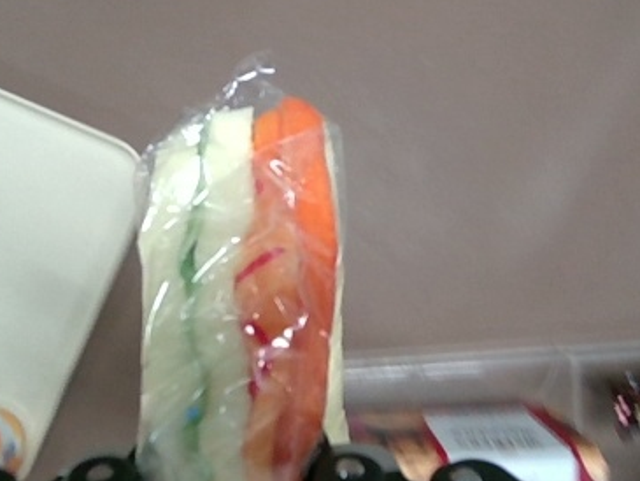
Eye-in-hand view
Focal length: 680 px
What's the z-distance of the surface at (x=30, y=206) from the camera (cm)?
47.2 cm

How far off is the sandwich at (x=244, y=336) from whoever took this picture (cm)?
12.0 cm

